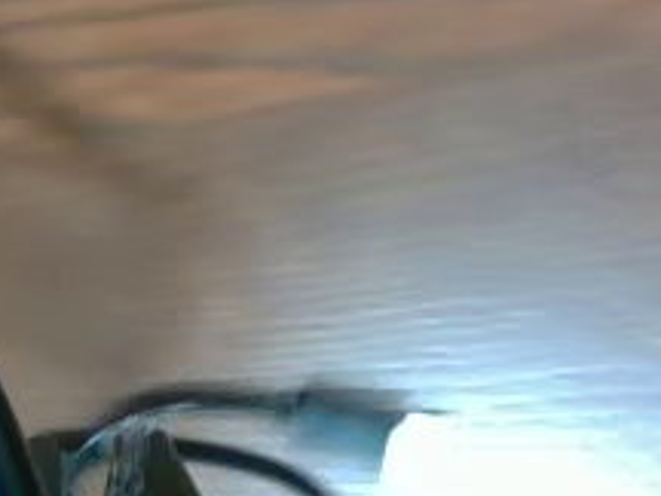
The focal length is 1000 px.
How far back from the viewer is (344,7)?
26.9 cm

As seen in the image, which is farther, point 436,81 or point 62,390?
point 62,390

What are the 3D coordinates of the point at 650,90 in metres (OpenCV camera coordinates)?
(0.071, -0.037, 0.254)

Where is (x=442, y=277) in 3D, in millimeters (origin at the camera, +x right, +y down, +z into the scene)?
(27, 7, 275)

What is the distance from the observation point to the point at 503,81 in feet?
0.859

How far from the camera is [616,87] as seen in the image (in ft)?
0.839

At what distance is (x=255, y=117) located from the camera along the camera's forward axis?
281 mm

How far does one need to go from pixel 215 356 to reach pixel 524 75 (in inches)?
4.56

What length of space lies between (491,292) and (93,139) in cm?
12.1

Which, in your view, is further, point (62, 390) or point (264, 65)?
point (62, 390)

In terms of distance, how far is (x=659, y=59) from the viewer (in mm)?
252

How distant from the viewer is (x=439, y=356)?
27.9 centimetres

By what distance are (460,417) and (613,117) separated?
3.36 inches

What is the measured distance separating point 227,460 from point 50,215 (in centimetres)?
9.2

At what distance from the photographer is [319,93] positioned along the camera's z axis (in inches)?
10.81

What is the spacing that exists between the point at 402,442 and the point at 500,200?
0.071 meters

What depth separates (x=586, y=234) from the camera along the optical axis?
0.264 m

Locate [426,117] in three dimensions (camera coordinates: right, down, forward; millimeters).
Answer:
(23, -34, 268)

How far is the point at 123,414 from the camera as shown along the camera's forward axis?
12.22 inches

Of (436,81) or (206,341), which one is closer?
(436,81)

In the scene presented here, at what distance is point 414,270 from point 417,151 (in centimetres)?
3.2
